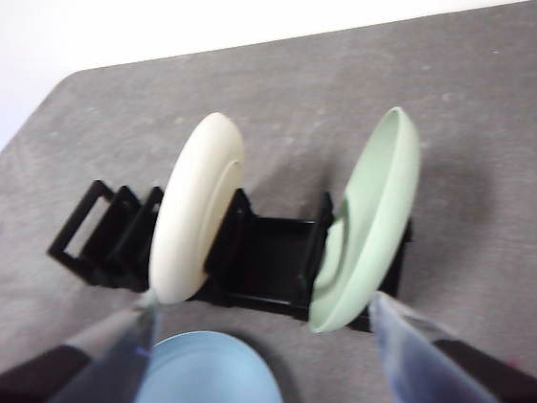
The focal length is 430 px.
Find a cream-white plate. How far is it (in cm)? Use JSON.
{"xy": [197, 218], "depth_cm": 35.6}
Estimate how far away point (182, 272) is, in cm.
37.5
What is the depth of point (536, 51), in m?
0.542
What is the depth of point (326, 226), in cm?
45.0
